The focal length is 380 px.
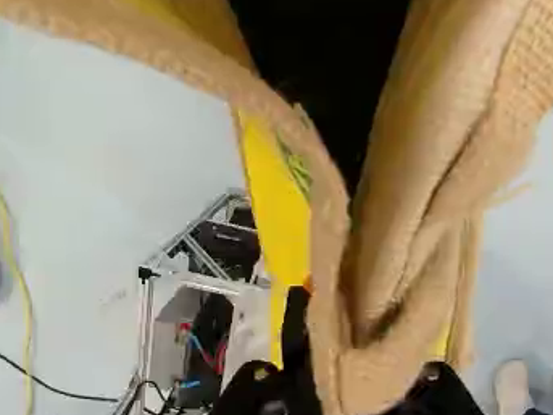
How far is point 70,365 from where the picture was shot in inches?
61.67

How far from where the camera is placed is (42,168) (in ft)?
4.303

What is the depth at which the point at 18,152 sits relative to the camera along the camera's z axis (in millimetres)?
1309

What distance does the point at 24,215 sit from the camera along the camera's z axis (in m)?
1.379

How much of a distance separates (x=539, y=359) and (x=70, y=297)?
1639 millimetres

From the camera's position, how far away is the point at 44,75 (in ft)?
3.981

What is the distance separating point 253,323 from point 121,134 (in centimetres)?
80.9

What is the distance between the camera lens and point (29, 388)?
1.642 m

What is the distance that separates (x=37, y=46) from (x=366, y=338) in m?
1.352

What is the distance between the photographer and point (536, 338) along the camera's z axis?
3.871ft

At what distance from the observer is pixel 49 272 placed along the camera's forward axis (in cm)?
143.8

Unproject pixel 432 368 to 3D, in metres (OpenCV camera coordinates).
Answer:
(0.050, 0.052, 0.116)

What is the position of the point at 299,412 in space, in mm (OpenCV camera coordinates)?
(7, 60, 112)

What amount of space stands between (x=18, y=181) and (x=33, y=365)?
2.378 ft

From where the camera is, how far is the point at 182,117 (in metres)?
1.175

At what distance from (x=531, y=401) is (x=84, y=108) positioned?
1702 millimetres

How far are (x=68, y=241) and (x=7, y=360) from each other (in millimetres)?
612

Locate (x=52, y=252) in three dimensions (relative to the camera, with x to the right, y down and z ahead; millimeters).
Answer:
(-724, 150, 1409)
